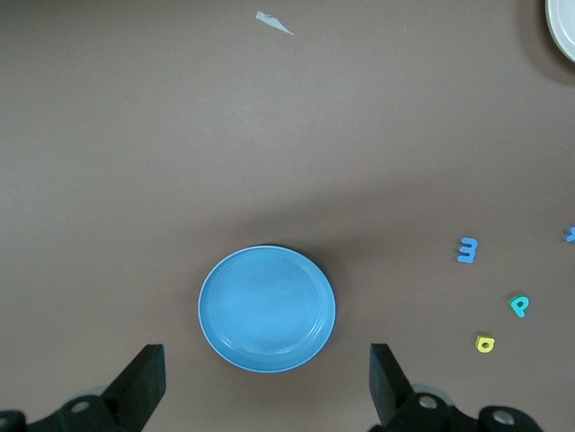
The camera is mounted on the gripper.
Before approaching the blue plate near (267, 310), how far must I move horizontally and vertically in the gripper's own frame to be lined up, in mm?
25 millimetres to the left and 103 millimetres down
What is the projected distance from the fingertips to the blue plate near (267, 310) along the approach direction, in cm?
around 34.9 centimetres
